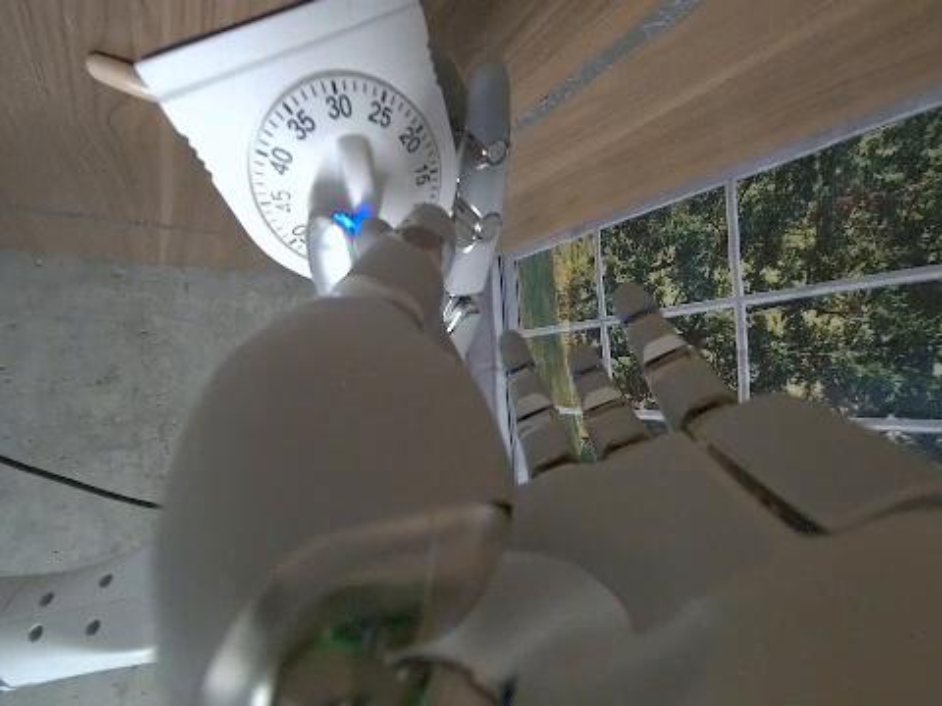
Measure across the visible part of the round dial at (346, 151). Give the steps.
Physical size ≈ 6.2 cm
Endpoints: (252, 186), (425, 122)
Size in pixels = √((425 - 252)² + (186 - 122)²) = 184 px
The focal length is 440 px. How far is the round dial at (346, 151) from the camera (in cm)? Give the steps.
Distance from the camera = focal length × physical size / size in pixels = 440 × 6.2 / 184 = 14.8 cm
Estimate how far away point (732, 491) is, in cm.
6.3
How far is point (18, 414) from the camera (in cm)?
66.5
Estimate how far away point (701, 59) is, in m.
0.326
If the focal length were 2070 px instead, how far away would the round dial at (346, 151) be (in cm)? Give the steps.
Distance from the camera = focal length × physical size / size in pixels = 2070 × 6.2 / 184 = 69.8 cm
